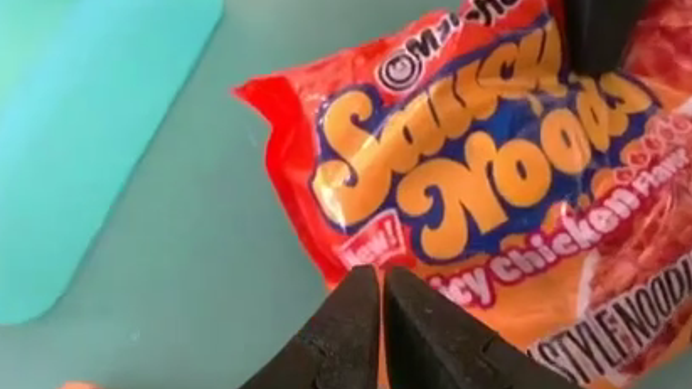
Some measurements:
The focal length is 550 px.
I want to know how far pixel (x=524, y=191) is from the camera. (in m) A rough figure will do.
0.12 metres
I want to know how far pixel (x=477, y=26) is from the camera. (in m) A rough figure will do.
0.12 metres
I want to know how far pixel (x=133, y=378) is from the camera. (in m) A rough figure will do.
0.18 metres
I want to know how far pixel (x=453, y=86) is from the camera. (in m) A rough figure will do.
0.12 metres
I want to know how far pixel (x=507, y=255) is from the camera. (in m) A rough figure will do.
0.12 metres
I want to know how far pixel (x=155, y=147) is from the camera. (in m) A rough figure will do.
0.22 metres
